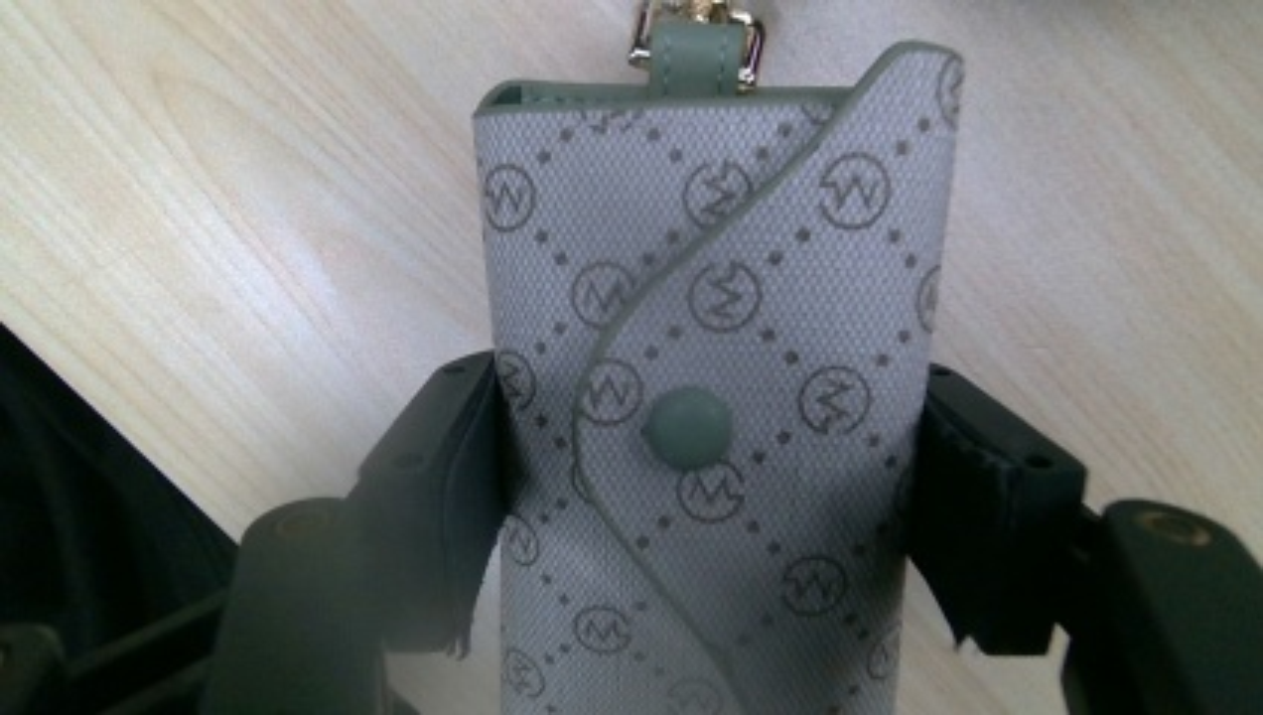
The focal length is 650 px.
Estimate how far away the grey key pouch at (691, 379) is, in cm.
8.1
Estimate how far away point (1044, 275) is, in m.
0.112
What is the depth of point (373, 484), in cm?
6.9
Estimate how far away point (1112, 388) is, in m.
0.115
